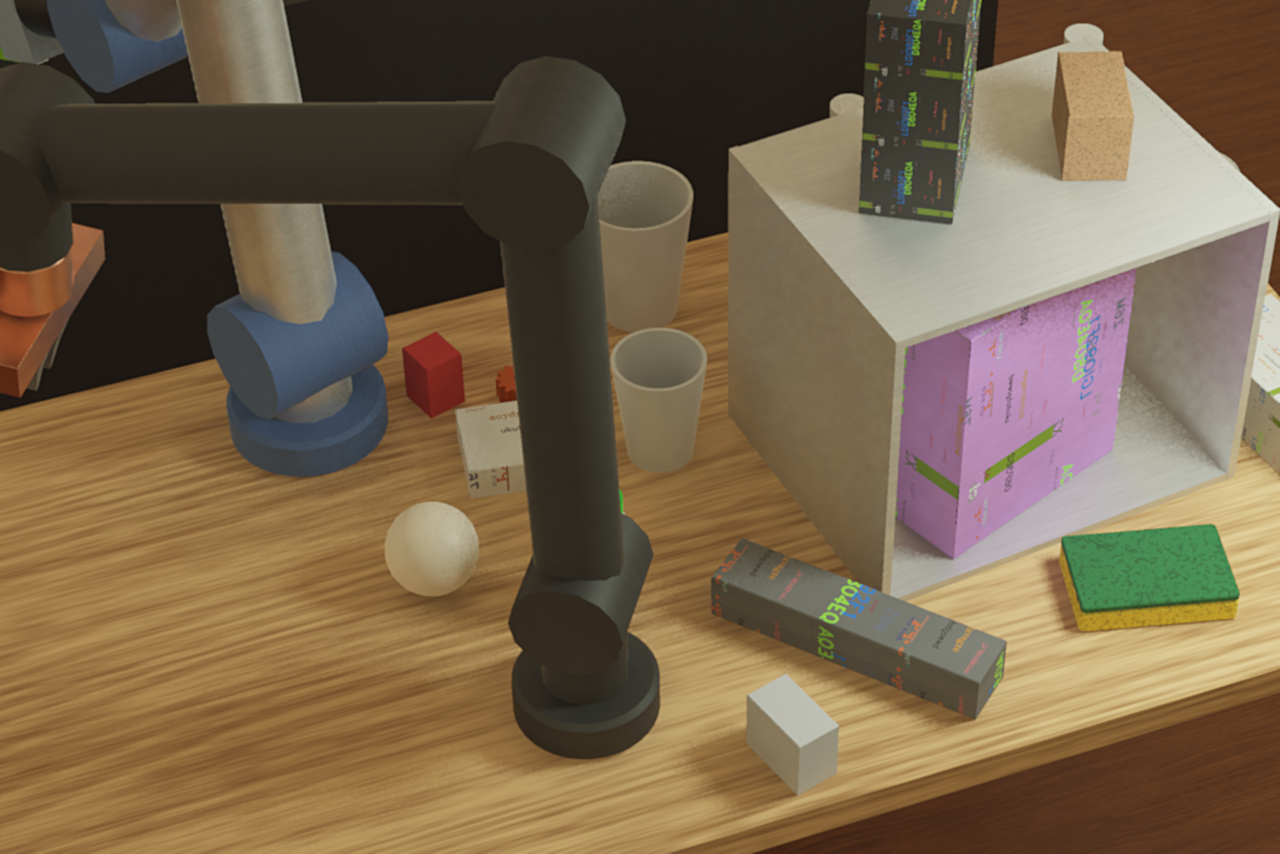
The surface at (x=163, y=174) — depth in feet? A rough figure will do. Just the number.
5
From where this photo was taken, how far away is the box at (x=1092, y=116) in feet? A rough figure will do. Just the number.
6
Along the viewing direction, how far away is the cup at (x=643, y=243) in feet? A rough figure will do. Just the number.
7
